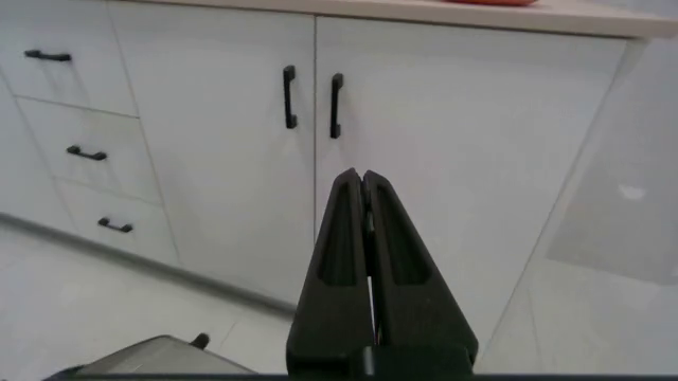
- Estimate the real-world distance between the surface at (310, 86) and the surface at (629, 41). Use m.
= 0.409
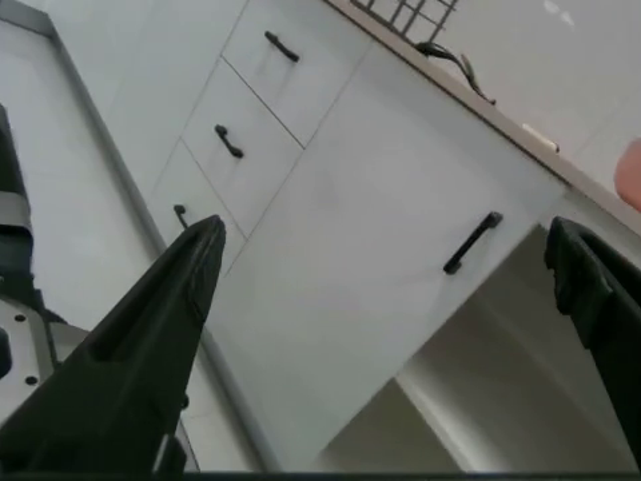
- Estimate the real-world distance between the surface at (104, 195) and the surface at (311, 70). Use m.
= 0.779
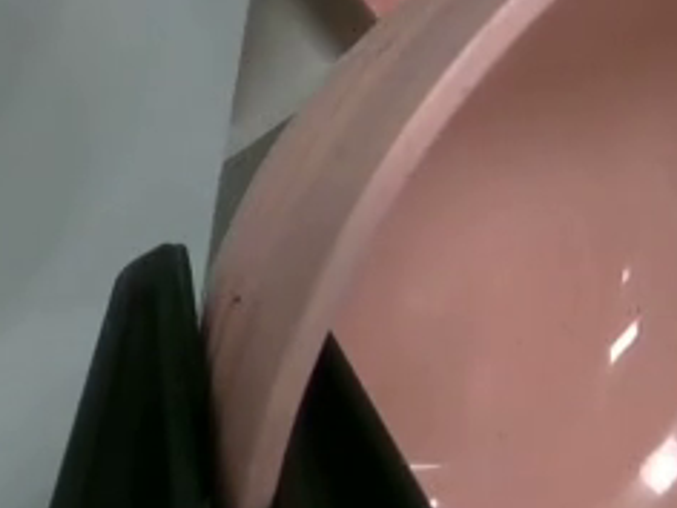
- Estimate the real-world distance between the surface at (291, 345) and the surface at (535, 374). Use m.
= 0.094
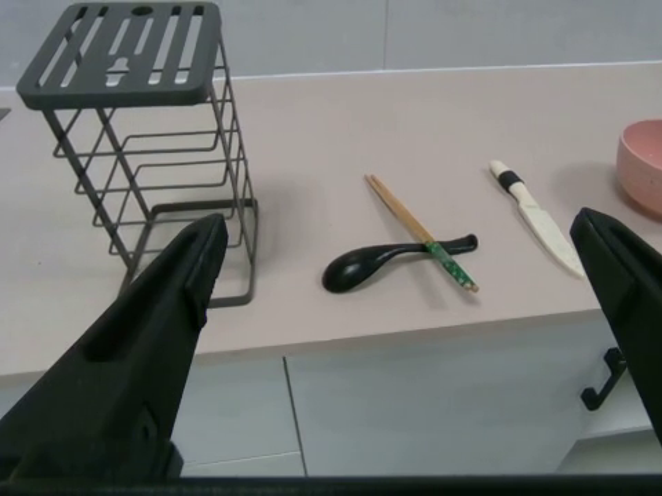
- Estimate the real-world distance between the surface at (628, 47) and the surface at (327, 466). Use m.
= 0.931
